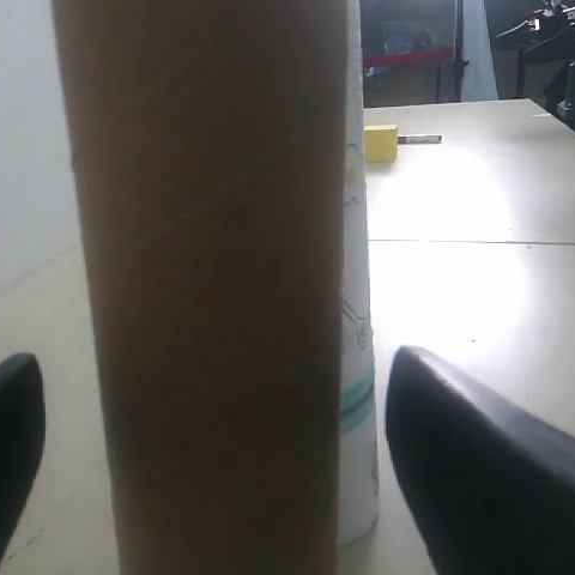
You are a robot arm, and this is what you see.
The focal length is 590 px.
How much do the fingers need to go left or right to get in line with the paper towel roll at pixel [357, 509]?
Right by 6.4 cm

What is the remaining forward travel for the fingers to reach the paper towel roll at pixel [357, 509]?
11.5 cm

